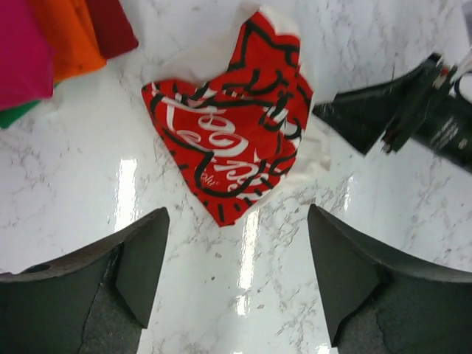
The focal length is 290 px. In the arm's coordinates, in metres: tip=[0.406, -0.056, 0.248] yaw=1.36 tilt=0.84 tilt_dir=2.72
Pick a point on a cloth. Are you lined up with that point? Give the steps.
Cloth: pixel (26, 77)
Where the gripper would land, going straight down: (200, 183)
Error right in the image: about -0.145 m
Error up in the image: about 0.096 m
Image right, in the arm's axes = (cos(yaw), sin(yaw)) = (cos(1.36), sin(1.36)) = (0.209, 0.978)
Image up, in the arm's axes = (-sin(yaw), cos(yaw)) = (-0.978, 0.209)
Move = error right * image right + error up * image up = -0.145 * (0.209, 0.978) + 0.096 * (-0.978, 0.209) = (-0.124, -0.122) m
Goal = tip + move = (0.406, -0.056) + (-0.124, -0.122) = (0.282, -0.178) m
Length of the move = sqrt((-0.124)^2 + (-0.122)^2) = 0.174 m
Lined up (within 0.02 m)? 0.174 >= 0.02, so no
